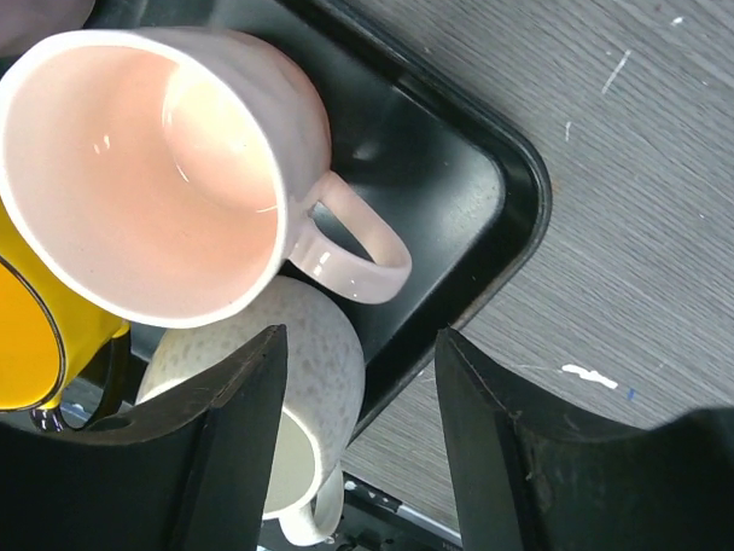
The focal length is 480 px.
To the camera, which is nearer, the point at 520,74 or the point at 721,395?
the point at 520,74

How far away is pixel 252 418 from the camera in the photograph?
0.10 m

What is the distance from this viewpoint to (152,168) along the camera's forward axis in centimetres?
17.5

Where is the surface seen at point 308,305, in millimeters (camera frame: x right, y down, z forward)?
(-25, 13, 203)

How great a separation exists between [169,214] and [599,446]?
16.7cm

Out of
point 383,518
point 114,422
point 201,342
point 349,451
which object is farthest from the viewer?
point 383,518

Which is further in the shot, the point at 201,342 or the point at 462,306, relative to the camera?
the point at 462,306

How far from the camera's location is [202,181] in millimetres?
184

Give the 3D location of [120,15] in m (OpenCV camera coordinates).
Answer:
(-0.101, -0.106, 0.192)

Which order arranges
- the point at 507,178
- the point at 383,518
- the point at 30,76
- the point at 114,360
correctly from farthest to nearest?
the point at 383,518, the point at 114,360, the point at 507,178, the point at 30,76

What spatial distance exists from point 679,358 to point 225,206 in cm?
23.3

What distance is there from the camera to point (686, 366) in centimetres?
24.2

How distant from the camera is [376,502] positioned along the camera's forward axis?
0.32 m

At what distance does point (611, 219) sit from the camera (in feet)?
0.69

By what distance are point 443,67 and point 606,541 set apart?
0.588 ft

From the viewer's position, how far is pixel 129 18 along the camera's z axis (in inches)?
7.57

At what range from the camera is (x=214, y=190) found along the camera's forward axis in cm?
18.5

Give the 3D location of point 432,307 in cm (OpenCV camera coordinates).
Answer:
(3.2, 1.6, 23.4)

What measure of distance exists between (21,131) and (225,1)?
3.75 inches

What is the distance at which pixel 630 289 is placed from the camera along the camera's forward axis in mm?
225

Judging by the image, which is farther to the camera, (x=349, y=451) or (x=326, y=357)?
(x=349, y=451)

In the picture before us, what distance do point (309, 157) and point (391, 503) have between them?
0.853 feet

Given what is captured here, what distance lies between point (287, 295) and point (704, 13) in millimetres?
189
